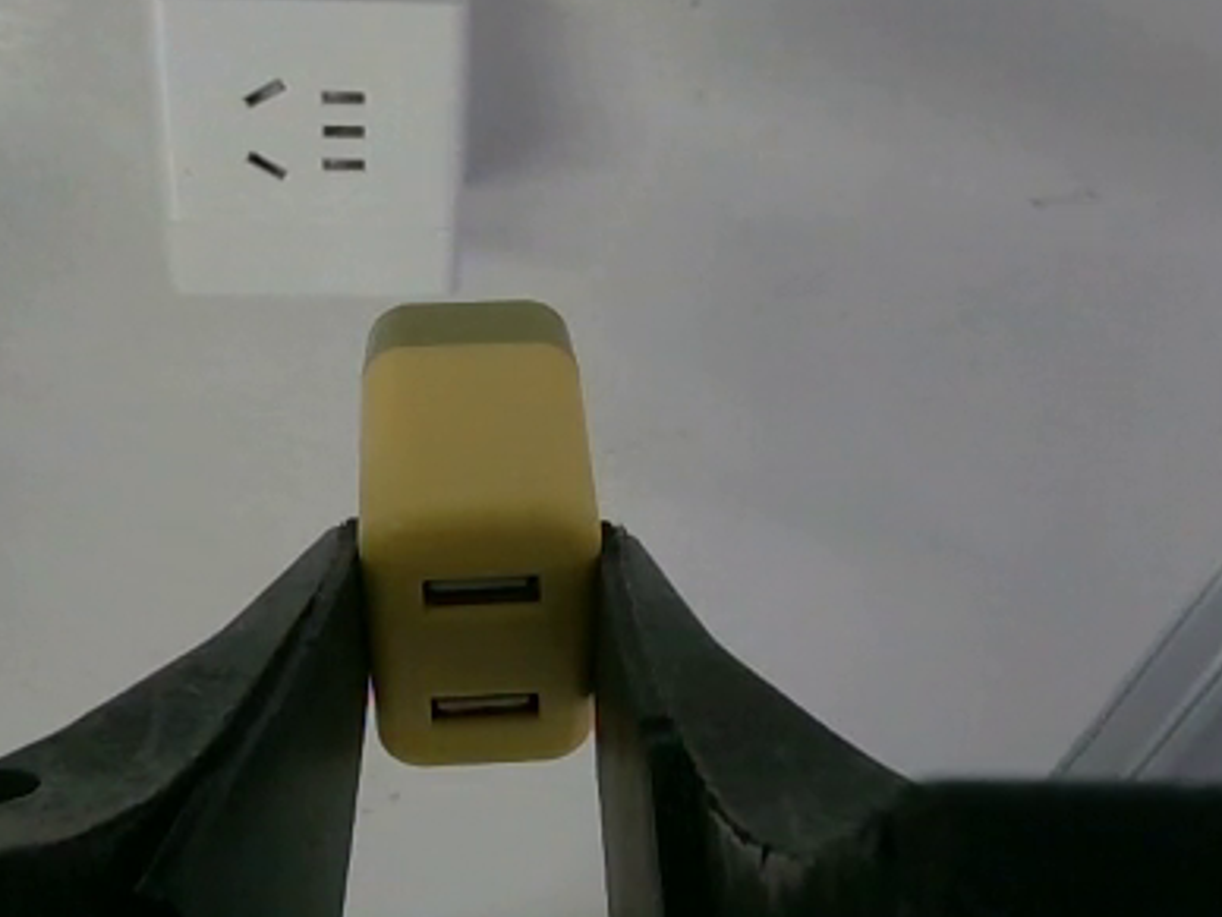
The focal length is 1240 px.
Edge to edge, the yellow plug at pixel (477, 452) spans 2.5 centimeters.
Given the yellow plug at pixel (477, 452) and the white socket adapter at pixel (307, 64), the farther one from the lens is the white socket adapter.
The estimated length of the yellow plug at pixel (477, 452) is 5.3 centimeters.
